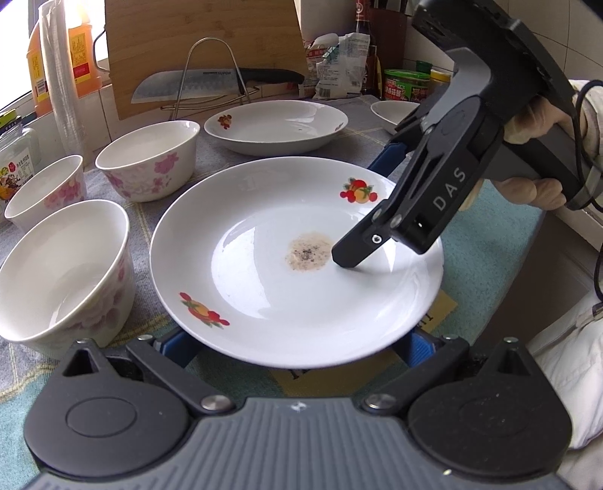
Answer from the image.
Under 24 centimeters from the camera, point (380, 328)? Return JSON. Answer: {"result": true}
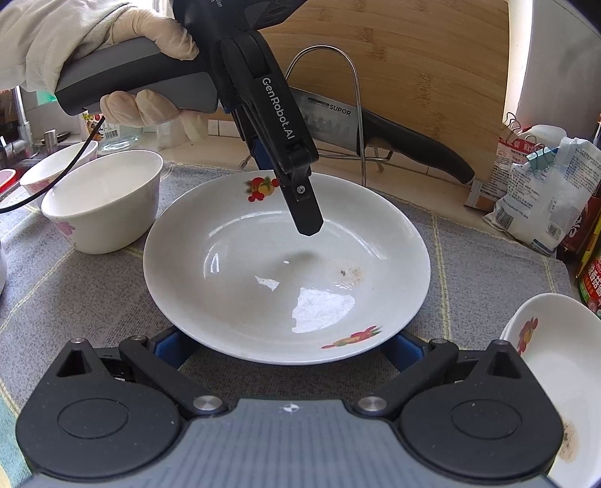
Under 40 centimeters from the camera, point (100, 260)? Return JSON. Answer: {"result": true}
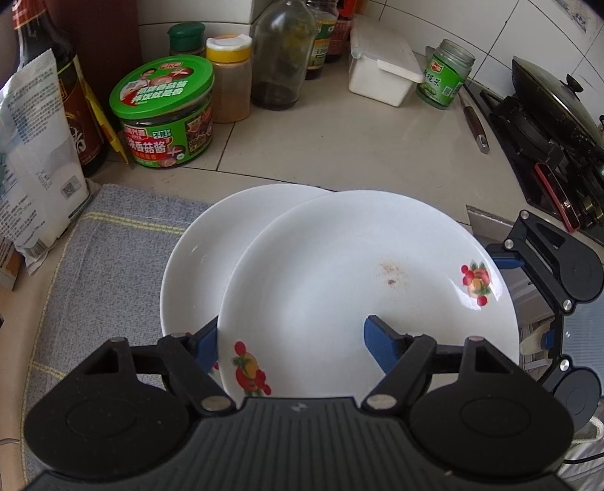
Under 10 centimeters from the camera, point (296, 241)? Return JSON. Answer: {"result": false}
